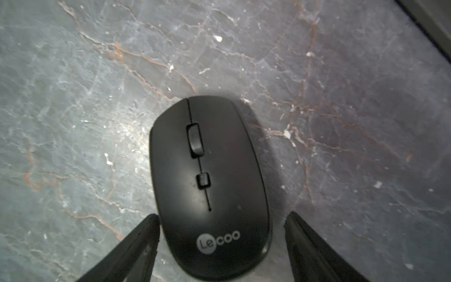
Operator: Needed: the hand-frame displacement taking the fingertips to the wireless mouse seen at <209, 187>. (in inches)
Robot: 0.3 left, then 1.3 up, then 0.2 back
